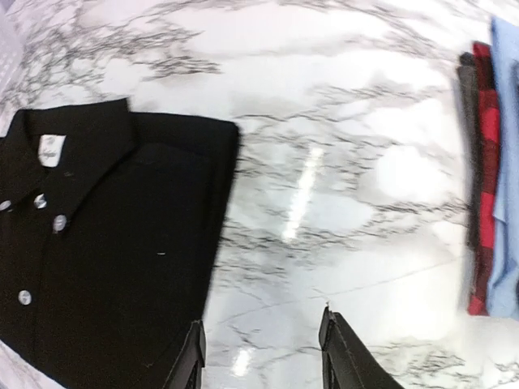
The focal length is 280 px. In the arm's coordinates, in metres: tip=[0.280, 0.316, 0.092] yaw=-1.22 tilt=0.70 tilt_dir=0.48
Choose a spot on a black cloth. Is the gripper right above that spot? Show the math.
Black cloth: pixel (116, 283)
Where the gripper would land: (268, 300)
Offset right in the image: about -0.098 m
Offset up in the image: about 0.009 m
Image right, in the arm's axes = (cos(yaw), sin(yaw)) = (cos(-1.22), sin(-1.22)) = (0.344, -0.939)
Image up, in the arm's axes = (-sin(yaw), cos(yaw)) = (0.939, 0.344)
Move = offset right * image right + offset up * image up = -0.098 * (0.344, -0.939) + 0.009 * (0.939, 0.344) = (-0.025, 0.095) m
New position = tip + move = (0.280, 0.316) + (-0.025, 0.095) = (0.255, 0.411) m
Length of the move = sqrt((-0.025)^2 + 0.095^2) = 0.098 m
Lined up (within 0.02 m)? 0.098 >= 0.02, so no
